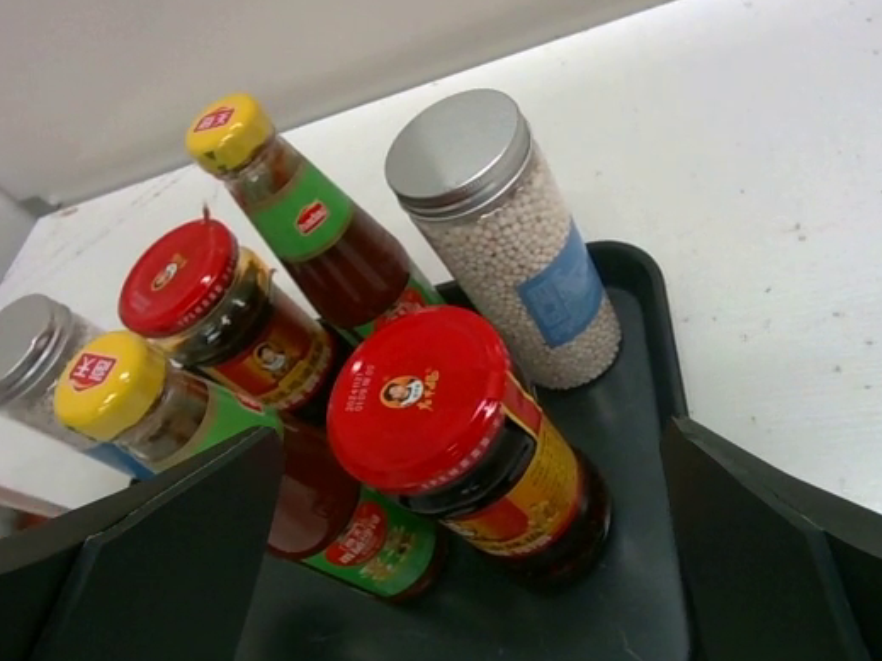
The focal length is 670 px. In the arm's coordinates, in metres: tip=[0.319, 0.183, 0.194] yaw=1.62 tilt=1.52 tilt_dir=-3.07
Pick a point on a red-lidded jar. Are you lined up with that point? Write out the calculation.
Red-lidded jar: pixel (430, 405)
Where the gripper would land, going straight down: (654, 624)
Gap right in the image ~ -0.033 m
Gap up in the image ~ 0.039 m
Image right, in the arm's axes = (cos(yaw), sin(yaw)) = (cos(1.62), sin(1.62)) = (-0.049, 0.999)
Image up, in the arm's axes = (-sin(yaw), cos(yaw)) = (-0.999, -0.049)
Move = gap right * image right + gap up * image up = -0.033 * (-0.049, 0.999) + 0.039 * (-0.999, -0.049) = (-0.037, -0.035) m
Target = tip + move = (0.319, 0.183) + (-0.037, -0.035) = (0.282, 0.148) m
Distance to move = sqrt((-0.037)**2 + (-0.035)**2) = 0.051 m
Lined up (within 0.02 m)? 0.051 >= 0.02, so no
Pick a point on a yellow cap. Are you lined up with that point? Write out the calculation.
Yellow cap: pixel (113, 383)
Where the gripper would land, going straight down: (654, 624)
Gap right in the image ~ -0.104 m
Gap up in the image ~ 0.033 m
Image right, in the arm's axes = (cos(yaw), sin(yaw)) = (cos(1.62), sin(1.62)) = (-0.049, 0.999)
Image up, in the arm's axes = (-sin(yaw), cos(yaw)) = (-0.999, -0.049)
Move = gap right * image right + gap up * image up = -0.104 * (-0.049, 0.999) + 0.033 * (-0.999, -0.049) = (-0.028, -0.106) m
Target = tip + move = (0.319, 0.183) + (-0.028, -0.106) = (0.291, 0.077) m
Distance to move = sqrt((-0.028)**2 + (-0.106)**2) = 0.110 m
Lined up (within 0.02 m)? 0.110 >= 0.02, so no
